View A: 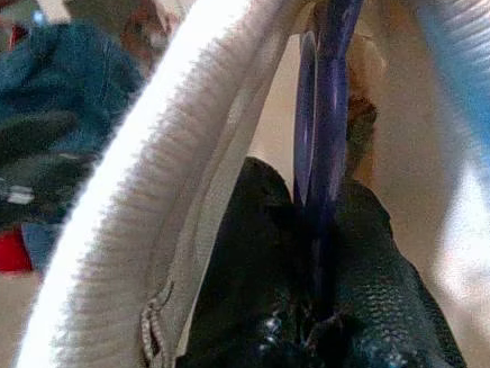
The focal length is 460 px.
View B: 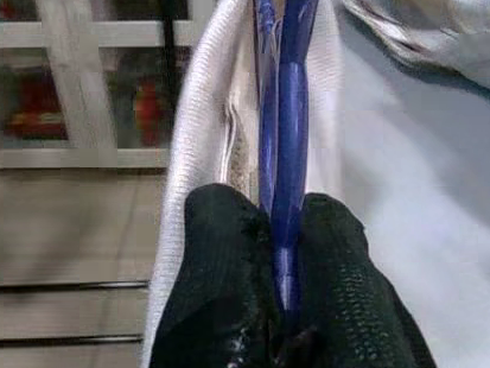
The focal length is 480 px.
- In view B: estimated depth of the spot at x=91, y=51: 45 inches
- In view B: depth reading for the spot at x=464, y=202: 11 inches
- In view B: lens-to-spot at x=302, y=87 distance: 3 inches
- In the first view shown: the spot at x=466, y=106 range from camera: 3 inches
